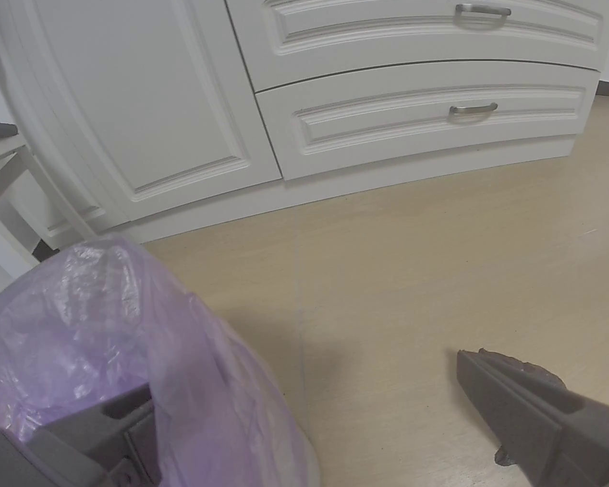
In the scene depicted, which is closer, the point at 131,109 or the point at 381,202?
the point at 131,109

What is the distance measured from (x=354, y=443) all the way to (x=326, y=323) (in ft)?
0.565

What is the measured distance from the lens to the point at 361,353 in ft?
1.064

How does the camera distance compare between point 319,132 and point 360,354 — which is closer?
point 360,354

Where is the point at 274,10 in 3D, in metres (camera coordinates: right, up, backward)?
(-0.054, 0.326, -0.269)

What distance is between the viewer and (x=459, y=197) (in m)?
0.456

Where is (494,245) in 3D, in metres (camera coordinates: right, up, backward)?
(0.335, -0.006, -0.363)

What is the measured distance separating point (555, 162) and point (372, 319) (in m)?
0.662

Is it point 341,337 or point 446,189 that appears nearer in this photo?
point 341,337

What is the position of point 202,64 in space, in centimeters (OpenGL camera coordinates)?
(-16.6, 27.5, -32.3)

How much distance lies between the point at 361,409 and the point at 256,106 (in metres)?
0.476

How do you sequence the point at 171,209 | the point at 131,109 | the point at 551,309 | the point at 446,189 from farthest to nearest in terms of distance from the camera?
the point at 171,209 → the point at 446,189 → the point at 131,109 → the point at 551,309

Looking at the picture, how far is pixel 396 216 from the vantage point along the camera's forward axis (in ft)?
1.539

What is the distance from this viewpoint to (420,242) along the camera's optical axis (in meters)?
0.414

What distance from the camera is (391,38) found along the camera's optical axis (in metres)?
0.293

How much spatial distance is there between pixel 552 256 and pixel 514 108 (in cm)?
30.9

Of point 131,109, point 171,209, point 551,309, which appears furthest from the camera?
point 171,209

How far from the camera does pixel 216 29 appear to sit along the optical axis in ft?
0.935

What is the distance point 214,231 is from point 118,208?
9.65 inches

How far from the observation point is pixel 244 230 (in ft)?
1.839

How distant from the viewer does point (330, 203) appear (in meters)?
0.541

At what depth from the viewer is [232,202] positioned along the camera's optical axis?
0.548 metres

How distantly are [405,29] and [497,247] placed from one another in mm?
395
